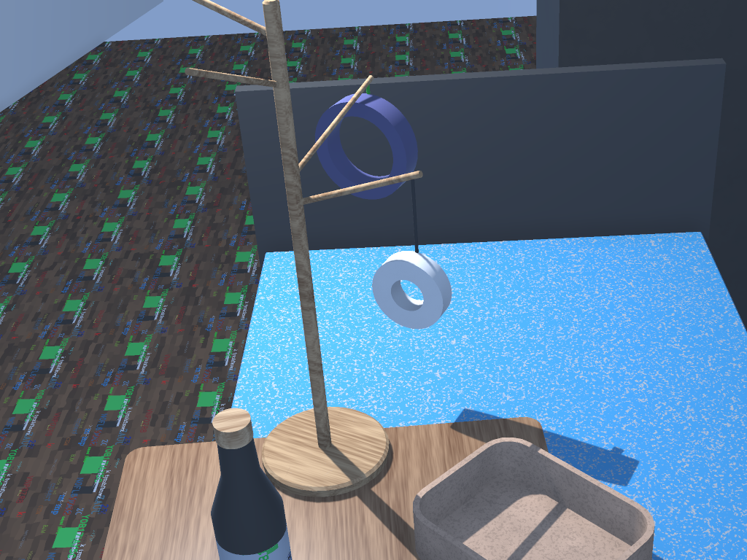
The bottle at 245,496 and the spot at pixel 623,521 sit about 36.5 centimetres from each other.
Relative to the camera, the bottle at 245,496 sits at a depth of 87.9 centimetres.
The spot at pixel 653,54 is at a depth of 208.4 centimetres.
